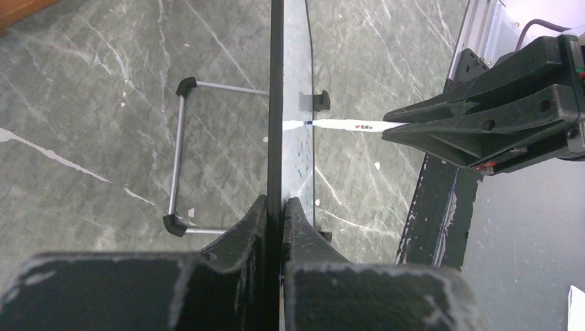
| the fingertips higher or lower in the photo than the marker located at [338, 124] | lower |
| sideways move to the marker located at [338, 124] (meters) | right: 0.05 |
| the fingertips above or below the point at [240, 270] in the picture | above |
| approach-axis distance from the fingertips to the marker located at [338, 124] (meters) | 0.12 |
